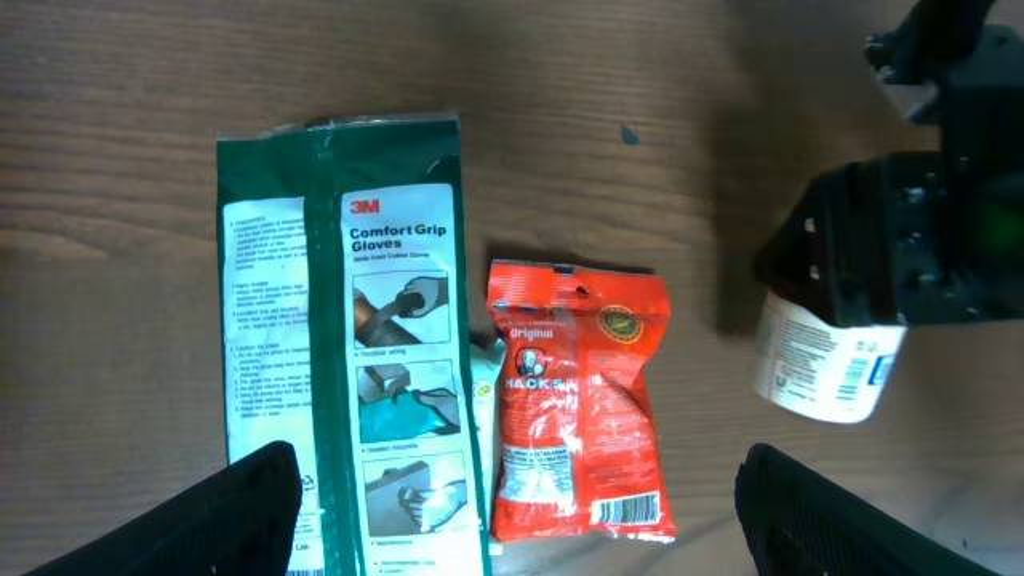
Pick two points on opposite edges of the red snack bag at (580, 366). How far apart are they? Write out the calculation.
Real size ≈ 15.3 cm
Endpoints: (578, 267), (584, 531)
Size in pixels = √((584 - 578)² + (531 - 267)²) = 264 px
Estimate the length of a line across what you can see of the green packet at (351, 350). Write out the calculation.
Real size ≈ 13.1 cm
Endpoints: (225, 358), (467, 343)
Size in pixels = √((467 - 225)² + (358 - 343)²) = 242 px
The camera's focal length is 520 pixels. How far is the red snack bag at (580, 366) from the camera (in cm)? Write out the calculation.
Depth = focal length · real size / size in pixels = 520 · 15.3 / 264 = 30.1 cm
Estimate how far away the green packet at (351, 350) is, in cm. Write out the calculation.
Depth = focal length · real size / size in pixels = 520 · 13.1 / 242 = 28.1 cm
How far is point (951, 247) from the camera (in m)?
0.19
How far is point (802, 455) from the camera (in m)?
0.36
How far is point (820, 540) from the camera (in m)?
0.07
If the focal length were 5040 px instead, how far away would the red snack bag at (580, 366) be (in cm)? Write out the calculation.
Depth = focal length · real size / size in pixels = 5040 · 15.3 / 264 = 292.1 cm
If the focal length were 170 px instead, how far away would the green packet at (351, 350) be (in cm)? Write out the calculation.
Depth = focal length · real size / size in pixels = 170 · 13.1 / 242 = 9.2 cm
